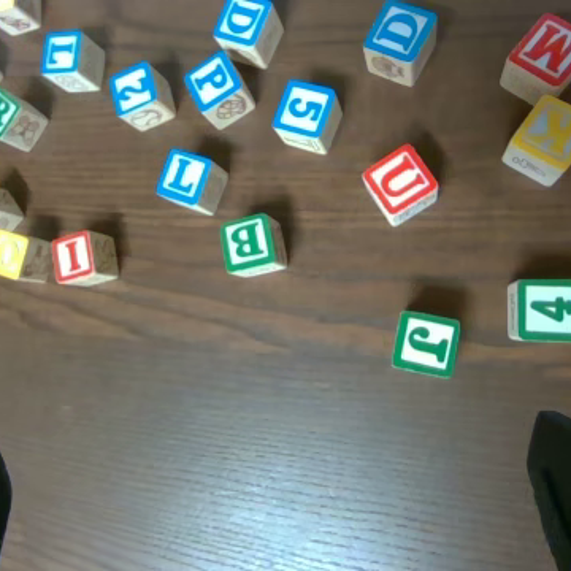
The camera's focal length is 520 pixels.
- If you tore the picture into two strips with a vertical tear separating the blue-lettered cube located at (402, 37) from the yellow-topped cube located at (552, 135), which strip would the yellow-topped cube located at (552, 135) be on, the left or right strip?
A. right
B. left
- A
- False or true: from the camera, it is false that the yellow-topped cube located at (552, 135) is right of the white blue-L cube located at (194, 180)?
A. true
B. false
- B
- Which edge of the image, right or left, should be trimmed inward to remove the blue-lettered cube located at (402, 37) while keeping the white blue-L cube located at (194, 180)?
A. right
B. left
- A
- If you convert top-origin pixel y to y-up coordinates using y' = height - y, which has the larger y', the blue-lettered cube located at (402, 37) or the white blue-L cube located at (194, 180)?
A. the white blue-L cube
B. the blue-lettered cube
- B
